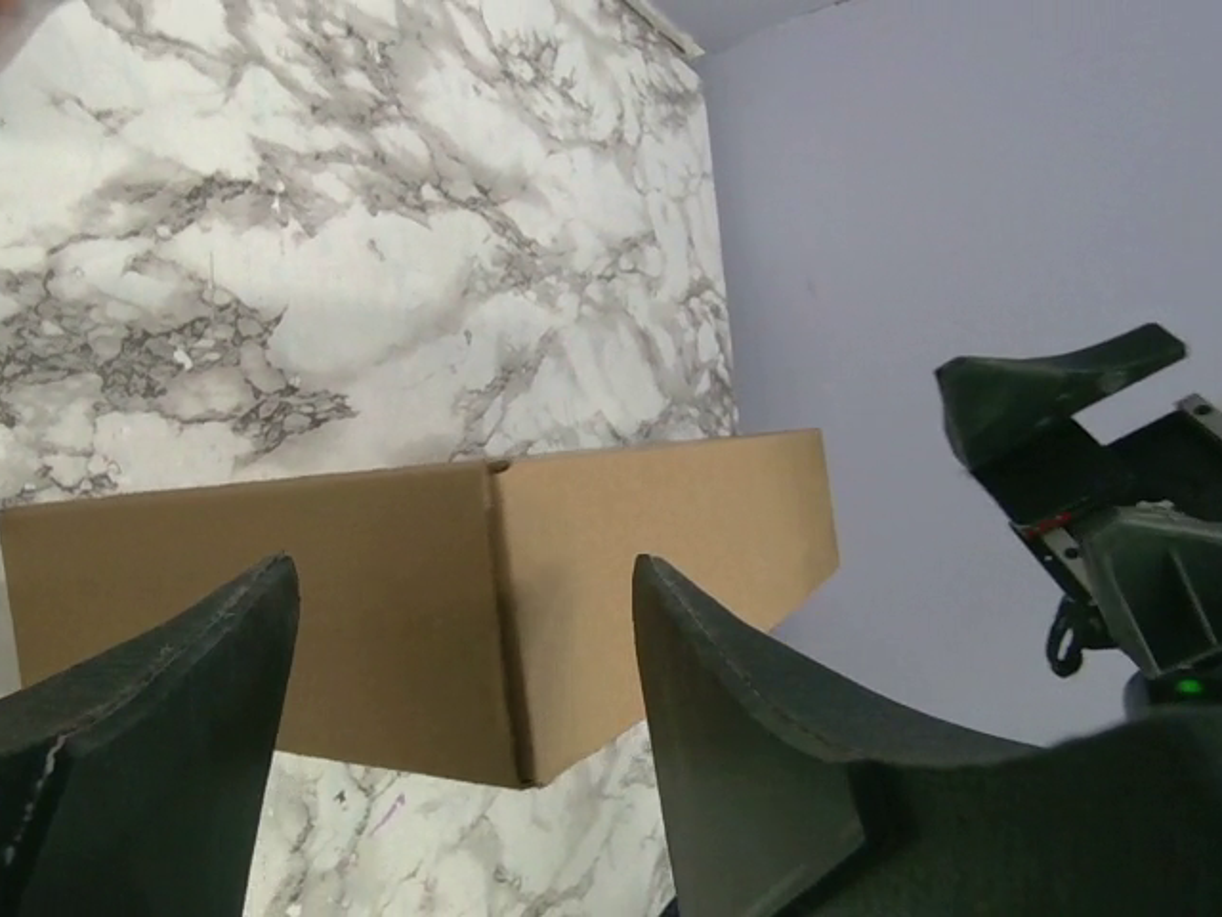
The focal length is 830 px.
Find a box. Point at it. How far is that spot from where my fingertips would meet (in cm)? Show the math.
Where the fingertips would meet: pixel (462, 573), depth: about 14.9 cm
Box: pixel (463, 663), depth: about 15.5 cm
Forward = object depth - fingertip depth = 15.5 - 14.9 = 0.6 cm
Right of the fingertips: about 0.0 cm
Down from the fingertips: about 1.8 cm
Total distance = sqrt(forward^2 + right^2 + down^2) = sqrt(0.6^2 + 0.0^2 + 1.8^2) = 1.9 cm
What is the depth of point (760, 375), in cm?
85.6
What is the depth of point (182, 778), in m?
0.094
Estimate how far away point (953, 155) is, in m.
0.745
